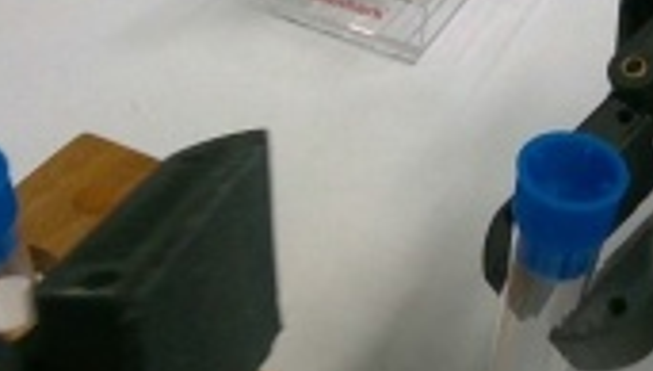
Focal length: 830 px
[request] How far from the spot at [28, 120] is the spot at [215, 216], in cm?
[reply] 27.9 centimetres
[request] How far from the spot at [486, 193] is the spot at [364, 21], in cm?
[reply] 10.9 centimetres
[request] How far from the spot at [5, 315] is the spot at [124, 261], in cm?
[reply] 10.0 centimetres
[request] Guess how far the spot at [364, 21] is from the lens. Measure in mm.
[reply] 384 millimetres
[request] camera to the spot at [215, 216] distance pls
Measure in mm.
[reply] 87 millimetres
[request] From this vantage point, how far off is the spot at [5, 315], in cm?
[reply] 16.7 centimetres
